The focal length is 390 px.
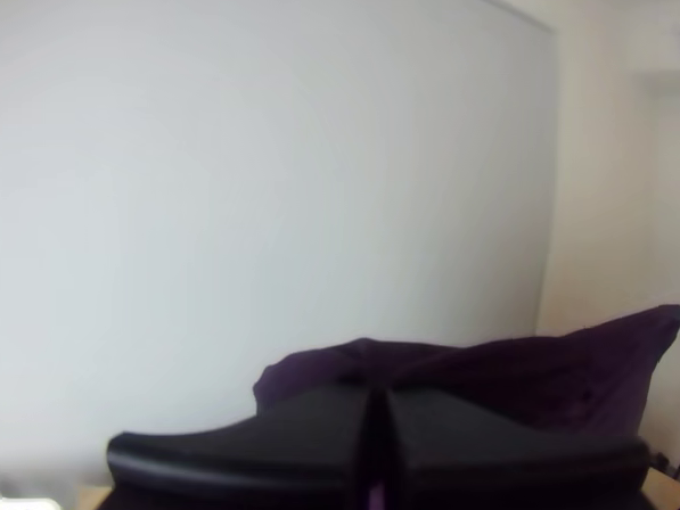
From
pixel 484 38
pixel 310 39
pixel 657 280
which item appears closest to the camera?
pixel 310 39

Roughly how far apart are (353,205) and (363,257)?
5.22 inches

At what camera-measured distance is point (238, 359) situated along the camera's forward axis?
0.897 metres

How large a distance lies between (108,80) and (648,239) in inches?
83.56

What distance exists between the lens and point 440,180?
1.004 m

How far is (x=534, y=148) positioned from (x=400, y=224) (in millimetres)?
549

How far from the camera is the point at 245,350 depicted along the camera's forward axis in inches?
35.41

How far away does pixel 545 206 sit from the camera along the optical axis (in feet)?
3.834

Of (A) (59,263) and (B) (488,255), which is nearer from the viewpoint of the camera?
(A) (59,263)

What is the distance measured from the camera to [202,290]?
844mm

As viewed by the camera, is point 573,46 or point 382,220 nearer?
point 382,220

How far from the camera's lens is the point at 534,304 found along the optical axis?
4.052 ft

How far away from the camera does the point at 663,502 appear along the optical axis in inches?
19.23

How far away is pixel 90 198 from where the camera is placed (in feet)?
2.382

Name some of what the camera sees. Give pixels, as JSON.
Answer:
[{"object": "t-shirt", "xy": [564, 378]}]

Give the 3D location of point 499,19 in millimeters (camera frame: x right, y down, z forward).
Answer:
(474, -744, 991)

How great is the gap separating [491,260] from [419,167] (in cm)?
37.5

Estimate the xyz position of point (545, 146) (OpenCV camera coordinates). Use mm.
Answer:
(662, -367, 1128)
